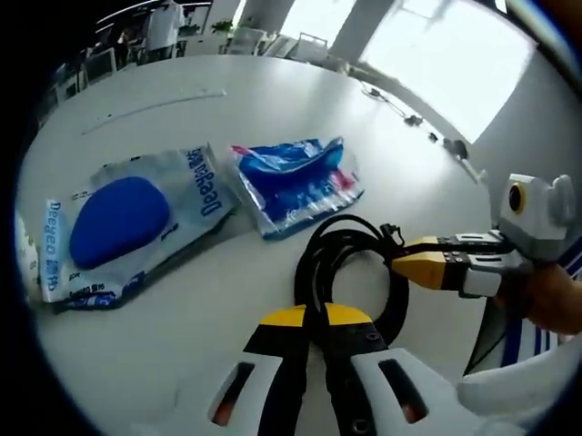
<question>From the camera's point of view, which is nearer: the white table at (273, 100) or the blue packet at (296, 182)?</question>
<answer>The blue packet.</answer>
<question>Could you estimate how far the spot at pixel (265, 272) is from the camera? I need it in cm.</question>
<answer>13.4 centimeters.</answer>
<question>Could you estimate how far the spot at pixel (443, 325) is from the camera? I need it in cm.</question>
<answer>16.0 centimeters.</answer>
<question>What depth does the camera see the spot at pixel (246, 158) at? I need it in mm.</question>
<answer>136 millimeters.</answer>
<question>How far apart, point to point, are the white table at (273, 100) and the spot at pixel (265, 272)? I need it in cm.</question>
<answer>32.8 centimeters.</answer>
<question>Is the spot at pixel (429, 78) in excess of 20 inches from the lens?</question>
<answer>Yep.</answer>
